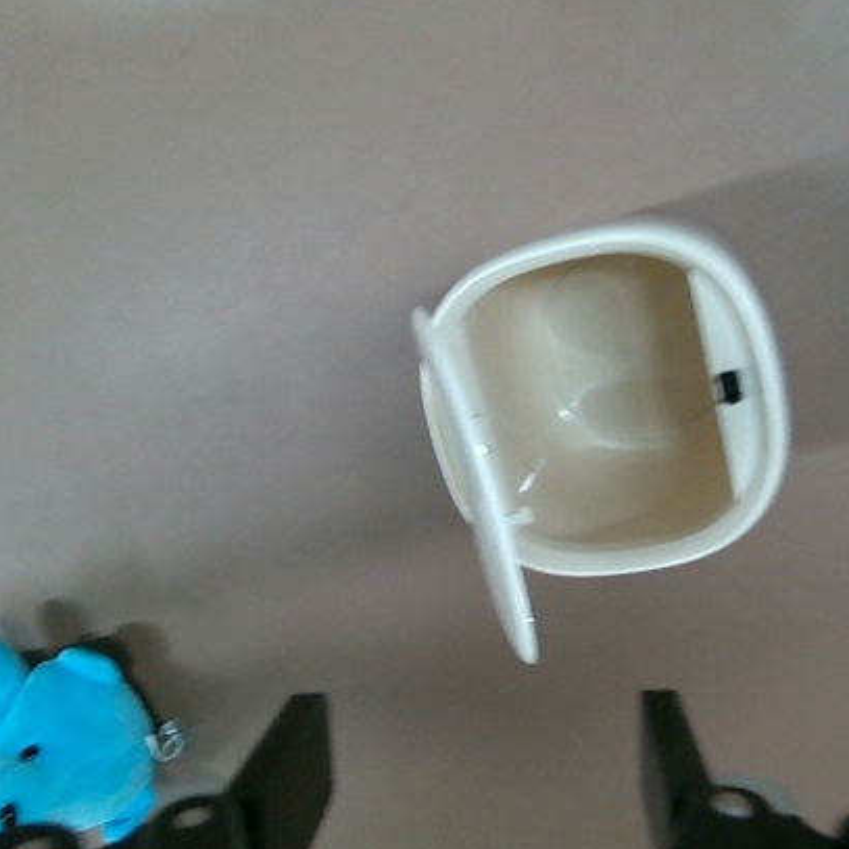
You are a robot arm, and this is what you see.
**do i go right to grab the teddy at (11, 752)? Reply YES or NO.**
NO

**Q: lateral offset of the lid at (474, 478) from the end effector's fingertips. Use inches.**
0.6 in left

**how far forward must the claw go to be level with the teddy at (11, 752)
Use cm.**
around 27.8 cm

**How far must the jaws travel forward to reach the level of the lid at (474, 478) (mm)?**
around 145 mm

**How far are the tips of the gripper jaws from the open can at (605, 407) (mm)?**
around 249 mm

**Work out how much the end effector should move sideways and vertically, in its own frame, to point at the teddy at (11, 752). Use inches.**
11.6 in left, 6.7 in down

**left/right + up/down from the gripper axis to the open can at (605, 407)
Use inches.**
1.6 in right, 1.3 in up

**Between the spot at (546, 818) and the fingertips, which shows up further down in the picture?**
the spot at (546, 818)

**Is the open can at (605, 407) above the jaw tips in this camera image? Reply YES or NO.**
YES

